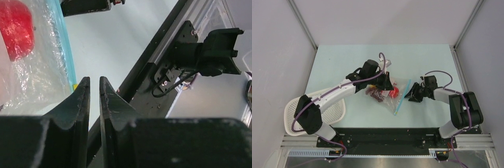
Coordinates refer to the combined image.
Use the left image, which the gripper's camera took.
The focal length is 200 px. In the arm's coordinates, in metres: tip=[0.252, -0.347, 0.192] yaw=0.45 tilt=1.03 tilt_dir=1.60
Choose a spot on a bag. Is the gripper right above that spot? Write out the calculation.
Bag: pixel (45, 63)
Spot straight below the gripper: (25, 71)
Offset right in the image ≈ 0.032 m
Offset up in the image ≈ 0.011 m
Image right, in the arm's axes = (cos(yaw), sin(yaw)) = (cos(0.45), sin(0.45)) = (0.900, 0.435)
Image up, in the arm's axes = (-sin(yaw), cos(yaw)) = (-0.435, 0.900)
Move = offset right × image right + offset up × image up = 0.032 × (0.900, 0.435) + 0.011 × (-0.435, 0.900) = (0.024, 0.024) m
New position = tip + move = (0.252, -0.347) + (0.024, 0.024) = (0.276, -0.323) m
Length of the move = √(0.024² + 0.024²) = 0.034 m
Lined up (within 0.02 m)? 0.034 ≥ 0.02, so no
